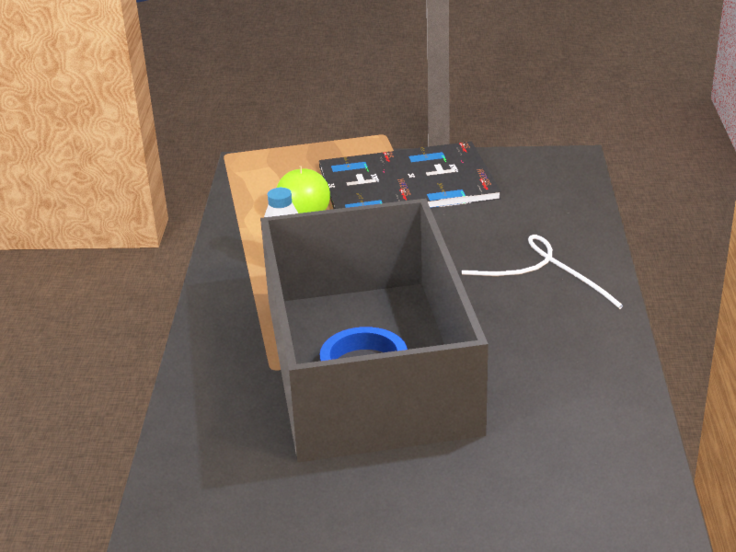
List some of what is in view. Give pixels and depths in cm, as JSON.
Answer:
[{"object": "book", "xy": [410, 177], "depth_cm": 173.4}]

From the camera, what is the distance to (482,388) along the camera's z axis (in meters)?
1.247

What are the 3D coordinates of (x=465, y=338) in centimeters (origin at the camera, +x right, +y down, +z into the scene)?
(10.3, 6.5, 128.3)

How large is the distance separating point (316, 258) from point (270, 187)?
0.304 meters

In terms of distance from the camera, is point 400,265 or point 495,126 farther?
point 495,126

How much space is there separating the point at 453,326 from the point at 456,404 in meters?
0.122

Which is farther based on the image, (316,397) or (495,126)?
(495,126)

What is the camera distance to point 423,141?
3501mm

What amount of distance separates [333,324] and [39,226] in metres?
1.773

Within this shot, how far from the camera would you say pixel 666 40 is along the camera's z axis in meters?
4.046

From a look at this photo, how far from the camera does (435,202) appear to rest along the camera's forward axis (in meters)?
1.681

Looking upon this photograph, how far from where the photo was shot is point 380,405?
1.236 metres

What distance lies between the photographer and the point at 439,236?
4.562 ft

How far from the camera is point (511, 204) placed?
1683 mm

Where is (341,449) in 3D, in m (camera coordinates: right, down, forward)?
(-0.027, 0.179, 1.260)

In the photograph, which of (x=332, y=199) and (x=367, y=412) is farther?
(x=332, y=199)

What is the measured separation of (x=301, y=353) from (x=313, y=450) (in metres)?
0.181

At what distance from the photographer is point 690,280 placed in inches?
112.55
